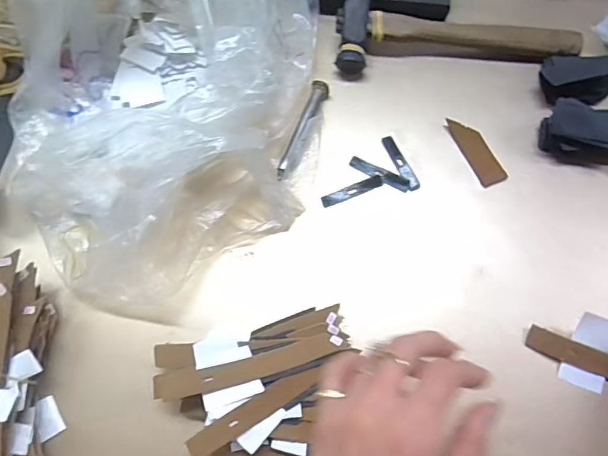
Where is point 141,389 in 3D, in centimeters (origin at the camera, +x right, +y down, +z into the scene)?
(-11.4, 11.4, 34.5)

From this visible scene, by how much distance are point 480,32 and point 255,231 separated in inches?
10.39

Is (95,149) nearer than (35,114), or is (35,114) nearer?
(95,149)

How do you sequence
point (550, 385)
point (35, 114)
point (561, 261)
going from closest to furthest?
point (550, 385), point (561, 261), point (35, 114)

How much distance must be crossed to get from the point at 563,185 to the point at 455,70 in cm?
14.2

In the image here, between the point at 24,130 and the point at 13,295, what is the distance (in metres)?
0.141

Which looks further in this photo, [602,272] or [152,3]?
[152,3]

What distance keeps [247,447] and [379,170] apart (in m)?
0.229

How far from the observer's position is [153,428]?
337 mm

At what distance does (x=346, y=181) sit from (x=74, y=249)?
0.215 meters

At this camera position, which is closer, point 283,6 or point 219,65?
point 219,65

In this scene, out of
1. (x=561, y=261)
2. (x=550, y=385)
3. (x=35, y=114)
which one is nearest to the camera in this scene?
(x=550, y=385)

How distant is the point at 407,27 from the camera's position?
416 mm

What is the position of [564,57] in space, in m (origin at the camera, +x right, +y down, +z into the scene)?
(0.233, -0.152, 0.412)

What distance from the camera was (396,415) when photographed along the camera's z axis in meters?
0.212

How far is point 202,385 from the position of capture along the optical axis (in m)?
0.324

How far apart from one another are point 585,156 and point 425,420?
0.915ft

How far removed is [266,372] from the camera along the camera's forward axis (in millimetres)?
333

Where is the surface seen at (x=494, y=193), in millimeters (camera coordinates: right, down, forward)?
(156, -28, 382)

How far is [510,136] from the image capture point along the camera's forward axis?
40.5 centimetres

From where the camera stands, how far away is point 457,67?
43.2cm

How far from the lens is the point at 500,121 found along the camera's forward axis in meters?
0.410

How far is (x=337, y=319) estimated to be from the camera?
35.6cm
